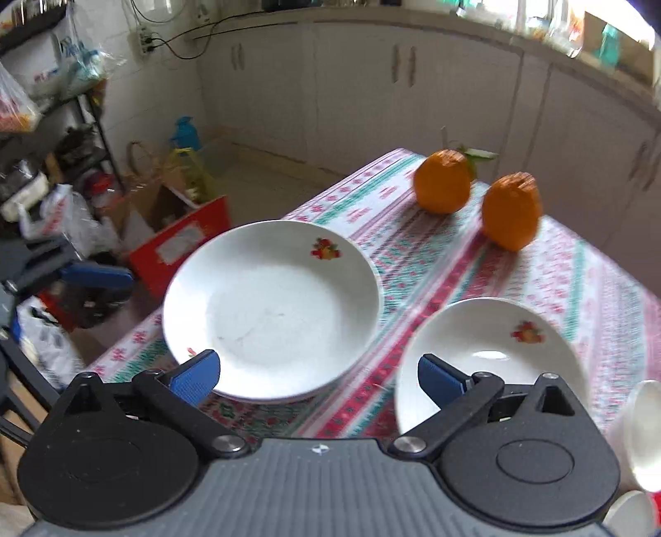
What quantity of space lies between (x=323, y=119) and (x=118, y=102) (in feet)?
3.450

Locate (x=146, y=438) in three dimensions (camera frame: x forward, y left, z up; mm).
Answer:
(52, 37, -33)

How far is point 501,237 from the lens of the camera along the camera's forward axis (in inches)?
12.23

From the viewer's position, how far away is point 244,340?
0.826ft

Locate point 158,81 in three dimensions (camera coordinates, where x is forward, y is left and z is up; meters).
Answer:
(1.191, 0.851, 1.065)

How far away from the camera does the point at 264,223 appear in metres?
0.298

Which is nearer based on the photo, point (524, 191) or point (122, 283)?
point (122, 283)

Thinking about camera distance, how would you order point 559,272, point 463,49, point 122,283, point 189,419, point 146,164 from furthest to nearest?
point 146,164 > point 463,49 > point 559,272 > point 122,283 > point 189,419

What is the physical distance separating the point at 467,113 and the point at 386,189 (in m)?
0.657

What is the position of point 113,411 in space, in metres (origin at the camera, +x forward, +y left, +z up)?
(0.062, 0.054, -0.033)

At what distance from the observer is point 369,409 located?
216 millimetres

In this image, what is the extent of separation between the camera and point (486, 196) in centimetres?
31.3

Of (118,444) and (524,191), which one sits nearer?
(118,444)

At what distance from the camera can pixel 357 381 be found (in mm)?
232

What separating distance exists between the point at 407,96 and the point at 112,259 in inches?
42.04

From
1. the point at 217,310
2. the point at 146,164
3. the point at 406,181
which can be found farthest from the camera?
the point at 146,164

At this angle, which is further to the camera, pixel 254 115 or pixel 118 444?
pixel 254 115

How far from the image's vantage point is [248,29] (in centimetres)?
98.0

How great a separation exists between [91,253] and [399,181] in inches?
38.94

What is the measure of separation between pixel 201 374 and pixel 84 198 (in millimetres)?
1464

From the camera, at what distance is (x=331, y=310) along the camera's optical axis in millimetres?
274

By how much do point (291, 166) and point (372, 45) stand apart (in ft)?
2.453

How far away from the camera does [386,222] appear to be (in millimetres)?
359
